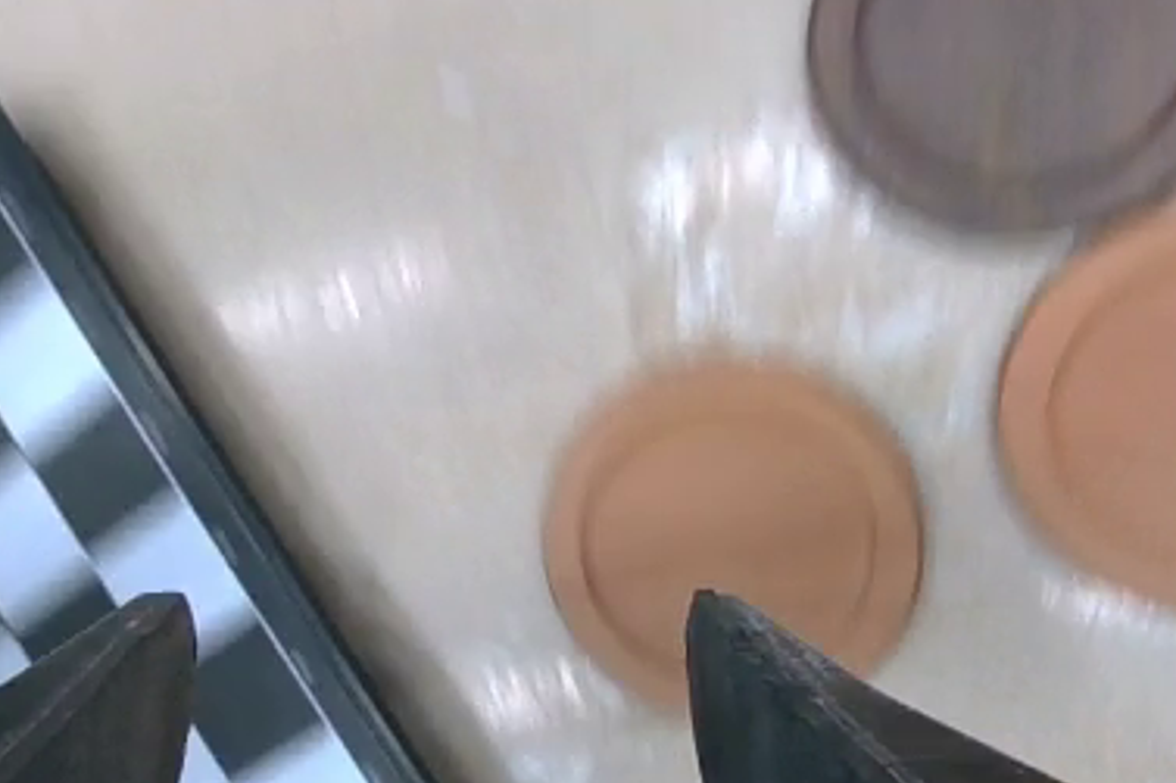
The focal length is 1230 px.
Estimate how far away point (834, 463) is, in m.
0.283
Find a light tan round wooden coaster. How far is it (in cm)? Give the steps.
Position in the image: (740, 478)
Edge pixels: (546, 563), (916, 489)
Span in the image = √((916 - 546)² + (563 - 489)²) = 377 px
Actual span ≈ 8.9 cm
Distance from the camera = focal length × actual span / span in the image = 1230 × 8.9 / 377 = 29.0 cm
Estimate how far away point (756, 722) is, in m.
0.115
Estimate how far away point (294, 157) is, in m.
0.322
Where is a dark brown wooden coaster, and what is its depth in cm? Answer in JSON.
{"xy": [1037, 35], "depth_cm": 25.7}
